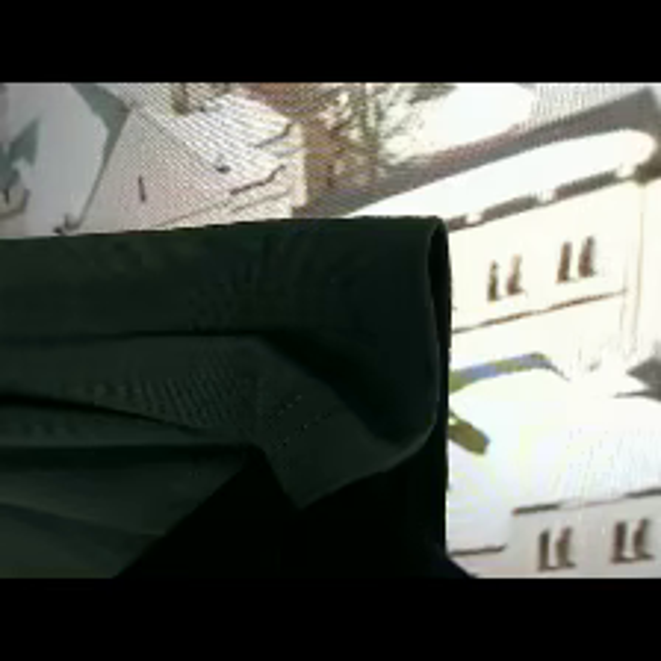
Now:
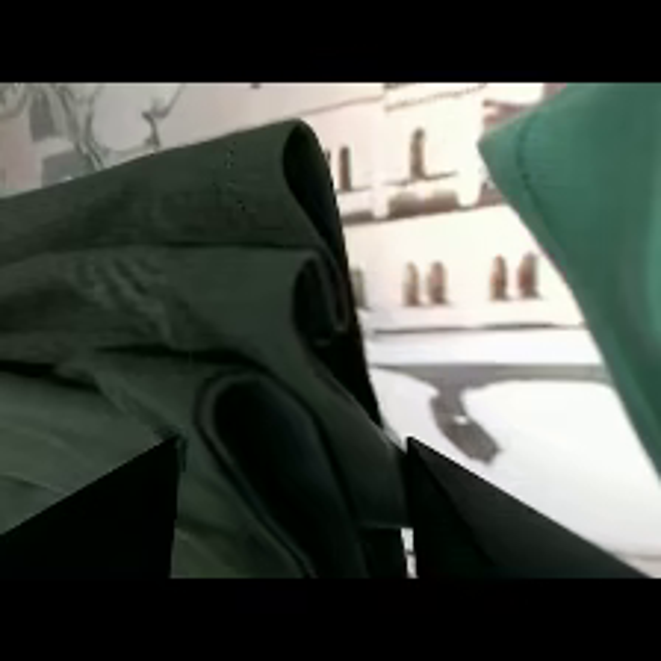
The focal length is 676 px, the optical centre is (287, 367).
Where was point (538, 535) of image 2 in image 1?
on the gripper
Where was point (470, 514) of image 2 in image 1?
on the gripper
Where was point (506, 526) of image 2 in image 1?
on the gripper
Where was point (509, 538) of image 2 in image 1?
on the gripper
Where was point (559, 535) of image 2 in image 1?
on the gripper
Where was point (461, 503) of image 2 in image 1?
on the gripper
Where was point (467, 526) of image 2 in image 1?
on the gripper
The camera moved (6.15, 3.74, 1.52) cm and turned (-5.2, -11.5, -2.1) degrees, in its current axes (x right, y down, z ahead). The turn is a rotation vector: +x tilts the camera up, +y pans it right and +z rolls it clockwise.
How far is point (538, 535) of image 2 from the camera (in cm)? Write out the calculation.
In image 1: it moves with the camera, so can't triangulate
Depth by eye ≈ 13.8 cm
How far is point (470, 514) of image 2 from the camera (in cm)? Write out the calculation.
In image 1: it moves with the camera, so can't triangulate
Depth by eye ≈ 15.2 cm
